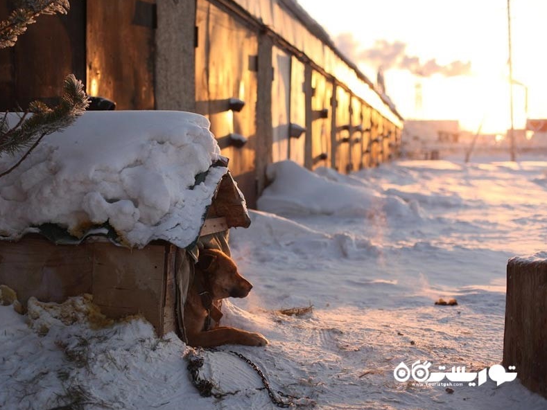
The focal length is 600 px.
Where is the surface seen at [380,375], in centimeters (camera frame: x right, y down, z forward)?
(55, 88, 308)

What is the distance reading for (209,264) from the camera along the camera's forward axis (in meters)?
3.35

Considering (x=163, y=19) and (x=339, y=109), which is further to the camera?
(x=339, y=109)

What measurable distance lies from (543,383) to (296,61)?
10118mm

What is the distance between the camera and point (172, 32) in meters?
6.36

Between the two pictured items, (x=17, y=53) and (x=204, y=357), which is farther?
(x=17, y=53)

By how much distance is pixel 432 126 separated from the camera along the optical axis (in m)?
63.8

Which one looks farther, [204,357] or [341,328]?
[341,328]

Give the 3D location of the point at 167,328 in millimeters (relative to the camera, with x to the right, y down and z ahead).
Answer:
(-521, 608, 2928)

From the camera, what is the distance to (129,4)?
5.65 m

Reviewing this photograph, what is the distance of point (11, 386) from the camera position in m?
2.46

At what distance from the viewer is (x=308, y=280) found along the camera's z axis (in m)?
5.47

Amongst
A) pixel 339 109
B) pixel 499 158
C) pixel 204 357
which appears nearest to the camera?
pixel 204 357

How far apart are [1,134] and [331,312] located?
265 centimetres

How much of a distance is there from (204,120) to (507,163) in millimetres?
30164

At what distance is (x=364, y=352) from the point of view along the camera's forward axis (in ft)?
11.3

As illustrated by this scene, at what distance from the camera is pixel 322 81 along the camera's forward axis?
48.4ft

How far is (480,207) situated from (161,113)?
9.73 meters

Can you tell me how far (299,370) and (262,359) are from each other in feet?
0.68

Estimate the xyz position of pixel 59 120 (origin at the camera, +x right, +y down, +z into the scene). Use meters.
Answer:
(-0.93, -0.36, 2.58)

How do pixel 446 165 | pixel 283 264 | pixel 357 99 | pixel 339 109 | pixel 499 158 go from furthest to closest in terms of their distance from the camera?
pixel 499 158 → pixel 446 165 → pixel 357 99 → pixel 339 109 → pixel 283 264

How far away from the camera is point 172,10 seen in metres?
6.33

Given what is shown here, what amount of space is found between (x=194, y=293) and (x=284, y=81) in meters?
8.47
